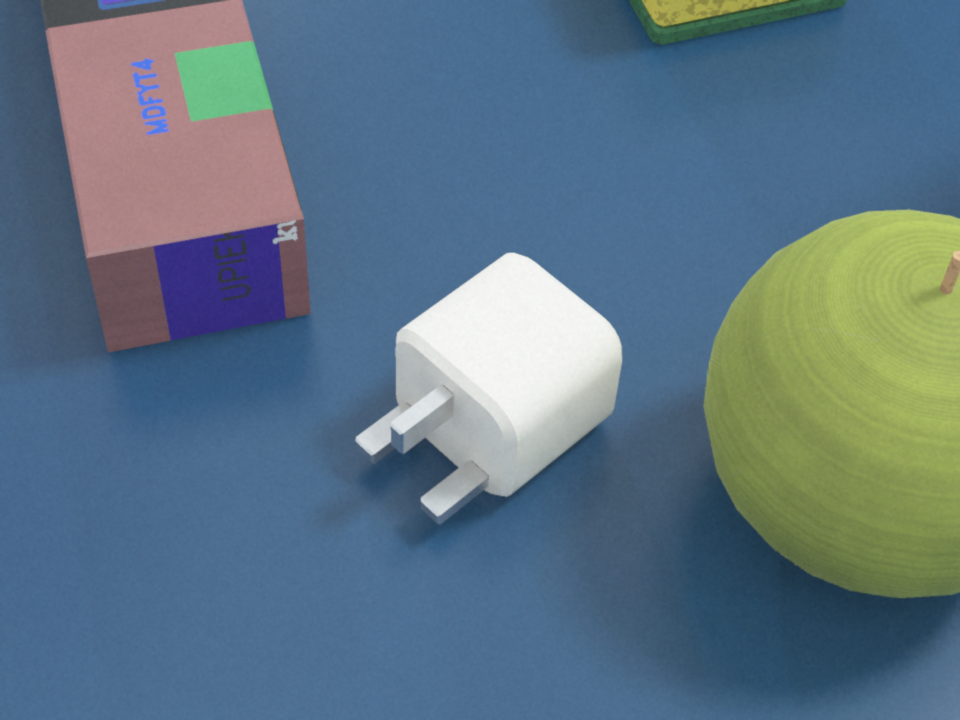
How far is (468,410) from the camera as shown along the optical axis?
0.372 m

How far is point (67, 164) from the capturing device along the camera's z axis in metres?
0.449

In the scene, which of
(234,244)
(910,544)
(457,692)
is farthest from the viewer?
(234,244)

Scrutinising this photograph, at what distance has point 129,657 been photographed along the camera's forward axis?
0.363m

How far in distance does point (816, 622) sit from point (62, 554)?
16.8cm

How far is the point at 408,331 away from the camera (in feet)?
1.235

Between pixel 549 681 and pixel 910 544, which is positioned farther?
pixel 549 681

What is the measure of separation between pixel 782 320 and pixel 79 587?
0.163 meters

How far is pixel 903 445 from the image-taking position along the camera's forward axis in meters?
0.324

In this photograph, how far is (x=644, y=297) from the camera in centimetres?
42.8

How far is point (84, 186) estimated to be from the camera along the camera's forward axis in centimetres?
39.5

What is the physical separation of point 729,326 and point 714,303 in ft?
0.234

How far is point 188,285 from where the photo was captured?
40.0 centimetres

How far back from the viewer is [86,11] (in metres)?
0.430

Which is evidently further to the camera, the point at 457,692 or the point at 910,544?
the point at 457,692

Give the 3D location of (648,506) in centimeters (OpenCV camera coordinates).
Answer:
(3.9, 3.4, 39.1)

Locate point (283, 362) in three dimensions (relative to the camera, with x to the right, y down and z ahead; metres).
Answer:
(-0.048, 0.001, 0.412)

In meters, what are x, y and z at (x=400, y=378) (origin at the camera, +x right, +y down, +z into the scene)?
(-0.018, 0.004, 0.390)

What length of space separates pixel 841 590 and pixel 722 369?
0.208 feet

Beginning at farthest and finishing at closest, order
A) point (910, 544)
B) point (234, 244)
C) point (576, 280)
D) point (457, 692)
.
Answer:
1. point (576, 280)
2. point (234, 244)
3. point (457, 692)
4. point (910, 544)

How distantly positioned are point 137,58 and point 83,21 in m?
0.020

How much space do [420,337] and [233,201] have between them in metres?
0.058
